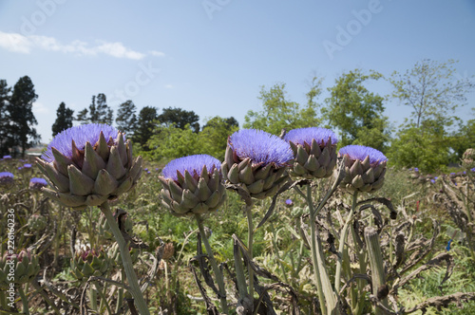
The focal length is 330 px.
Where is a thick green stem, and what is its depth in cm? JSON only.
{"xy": [250, 250], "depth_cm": 67.6}
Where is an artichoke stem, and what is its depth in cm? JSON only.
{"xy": [343, 242], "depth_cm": 85.3}
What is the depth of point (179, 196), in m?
0.667
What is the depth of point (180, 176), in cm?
67.7
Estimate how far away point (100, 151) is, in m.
0.616
